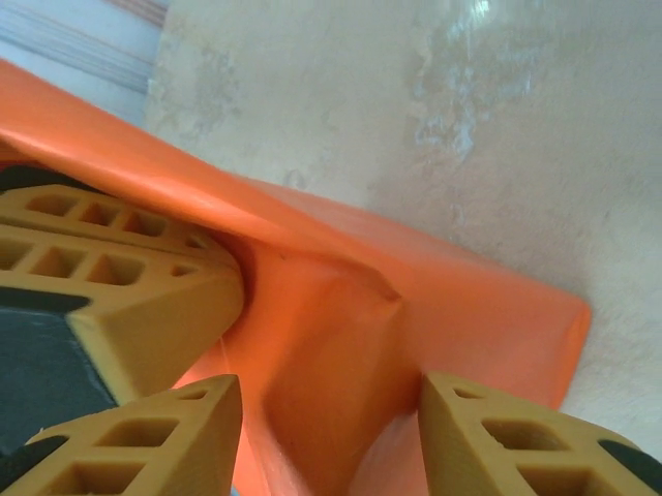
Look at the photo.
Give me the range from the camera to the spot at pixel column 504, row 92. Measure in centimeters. 22.3 centimeters.
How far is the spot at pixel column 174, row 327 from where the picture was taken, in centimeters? 9.5 centimeters.
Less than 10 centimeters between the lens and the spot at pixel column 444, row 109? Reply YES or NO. NO.
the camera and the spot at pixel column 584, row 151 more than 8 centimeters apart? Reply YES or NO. YES.
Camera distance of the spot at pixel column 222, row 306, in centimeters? 10.4 centimeters.
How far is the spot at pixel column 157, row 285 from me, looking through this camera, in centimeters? 9.2 centimeters.
